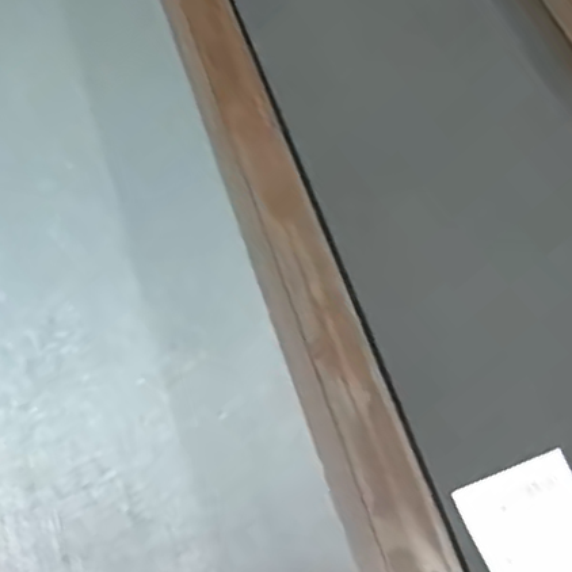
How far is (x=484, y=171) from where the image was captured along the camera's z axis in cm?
71.1

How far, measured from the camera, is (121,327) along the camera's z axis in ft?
2.008

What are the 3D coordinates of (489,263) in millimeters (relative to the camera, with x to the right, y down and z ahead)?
(166, -17, 683)

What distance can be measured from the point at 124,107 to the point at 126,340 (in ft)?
0.748

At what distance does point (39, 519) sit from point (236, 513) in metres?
0.127

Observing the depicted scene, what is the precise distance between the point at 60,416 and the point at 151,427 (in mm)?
64

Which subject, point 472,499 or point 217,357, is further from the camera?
point 217,357

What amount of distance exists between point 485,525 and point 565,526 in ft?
0.162

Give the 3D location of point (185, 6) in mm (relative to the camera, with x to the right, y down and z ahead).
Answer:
(-87, -240, 732)

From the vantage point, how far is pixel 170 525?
1.759 feet

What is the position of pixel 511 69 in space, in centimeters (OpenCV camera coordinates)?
(19.1, -18.2, 71.7)

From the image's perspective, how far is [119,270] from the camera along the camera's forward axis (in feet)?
2.109

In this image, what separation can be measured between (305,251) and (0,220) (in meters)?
0.261

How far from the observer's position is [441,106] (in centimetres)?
75.0

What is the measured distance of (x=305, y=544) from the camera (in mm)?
519

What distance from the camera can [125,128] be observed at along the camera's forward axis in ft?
2.352

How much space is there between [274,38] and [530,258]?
0.345 metres

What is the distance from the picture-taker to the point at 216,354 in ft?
1.957

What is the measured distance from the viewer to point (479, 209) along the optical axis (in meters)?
0.702
